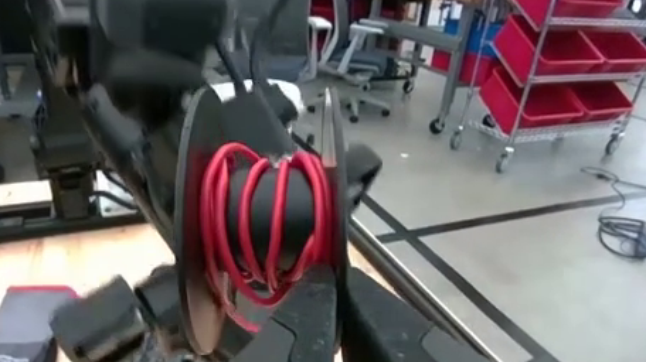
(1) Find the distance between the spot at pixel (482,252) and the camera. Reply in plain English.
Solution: Relative to the camera, the spot at pixel (482,252) sits at a depth of 2.15 metres.
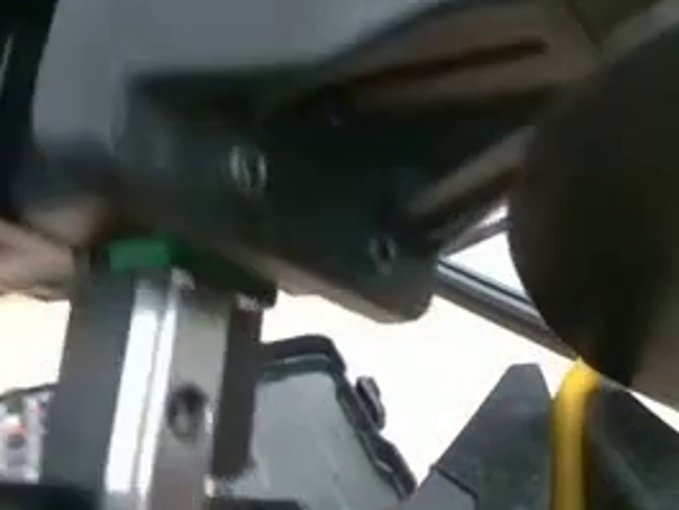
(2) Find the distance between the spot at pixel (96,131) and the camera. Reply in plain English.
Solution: Relative to the camera, the spot at pixel (96,131) sits at a depth of 0.09 metres.
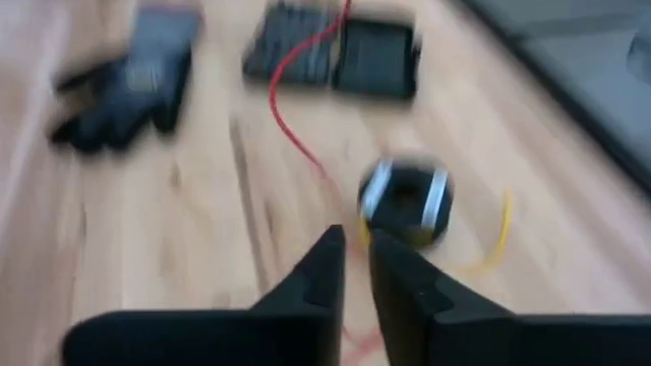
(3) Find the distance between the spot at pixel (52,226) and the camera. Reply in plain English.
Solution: Relative to the camera, the spot at pixel (52,226) sits at a depth of 0.25 metres.
